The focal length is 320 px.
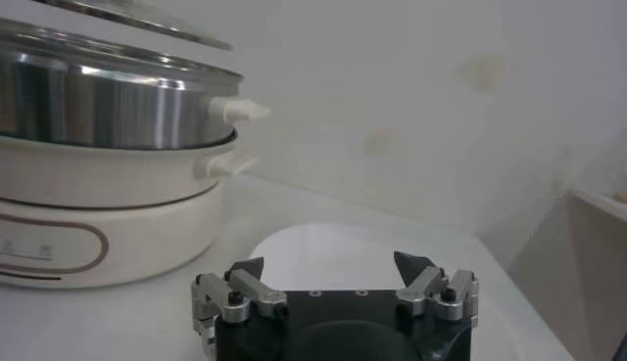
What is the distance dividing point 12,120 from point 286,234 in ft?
1.021

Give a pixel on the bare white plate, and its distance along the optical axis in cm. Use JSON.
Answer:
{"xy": [333, 250], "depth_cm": 47.3}

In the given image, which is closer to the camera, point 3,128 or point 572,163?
point 3,128

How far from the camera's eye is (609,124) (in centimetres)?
60.8

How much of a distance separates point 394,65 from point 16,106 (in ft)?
1.867

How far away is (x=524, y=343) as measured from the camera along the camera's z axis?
1.284 feet

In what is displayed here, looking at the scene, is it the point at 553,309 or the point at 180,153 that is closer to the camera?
the point at 180,153

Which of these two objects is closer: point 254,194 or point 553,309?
point 254,194

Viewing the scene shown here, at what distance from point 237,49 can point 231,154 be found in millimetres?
386

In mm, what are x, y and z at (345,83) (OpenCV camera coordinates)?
(59, -206, 648)

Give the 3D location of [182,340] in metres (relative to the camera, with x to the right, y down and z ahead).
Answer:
(-0.120, 0.139, 0.288)

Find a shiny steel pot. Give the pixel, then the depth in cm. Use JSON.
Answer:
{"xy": [109, 103], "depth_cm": 25.4}

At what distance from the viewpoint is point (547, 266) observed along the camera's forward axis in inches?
27.48

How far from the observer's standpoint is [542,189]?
65.6 cm

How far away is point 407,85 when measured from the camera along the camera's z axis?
63.4 cm

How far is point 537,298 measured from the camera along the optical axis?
2.366ft

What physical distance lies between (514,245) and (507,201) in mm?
104

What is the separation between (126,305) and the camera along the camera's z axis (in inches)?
12.22

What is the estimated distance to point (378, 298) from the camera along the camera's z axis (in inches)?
6.21
